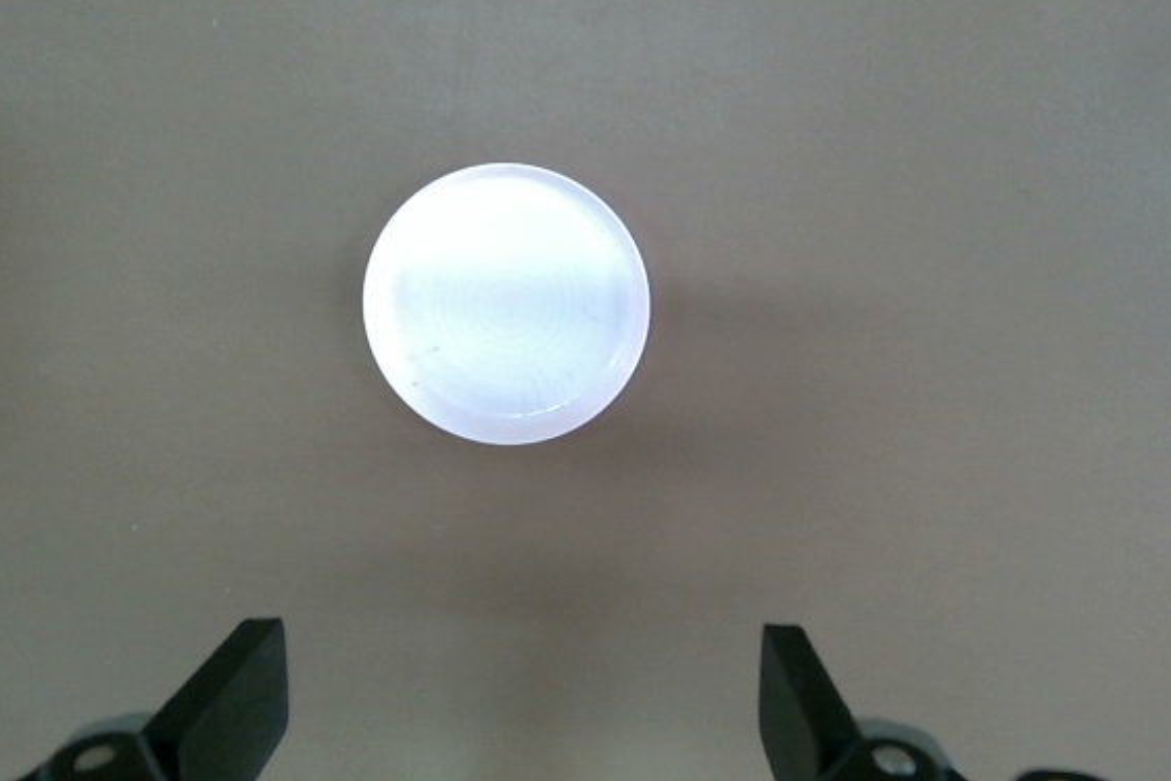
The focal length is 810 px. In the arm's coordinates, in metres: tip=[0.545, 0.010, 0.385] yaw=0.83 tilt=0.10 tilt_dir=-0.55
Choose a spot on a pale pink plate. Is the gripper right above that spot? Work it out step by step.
Pale pink plate: pixel (508, 299)
Spot straight below the gripper: (552, 317)
Offset right in the image ≈ -0.028 m
Offset up in the image ≈ 0.013 m
Image right, in the arm's axes = (cos(yaw), sin(yaw)) = (cos(0.83), sin(0.83)) = (0.675, 0.738)
Image up, in the arm's axes = (-sin(yaw), cos(yaw)) = (-0.738, 0.675)
Move = offset right × image right + offset up × image up = -0.028 × (0.675, 0.738) + 0.013 × (-0.738, 0.675) = (-0.028, -0.012) m
Target = tip + move = (0.545, 0.010) + (-0.028, -0.012) = (0.517, -0.002) m
Distance to move = √((-0.028)² + (-0.012)²) = 0.030 m
Lined up (within 0.02 m)? 0.030 ≥ 0.02, so no
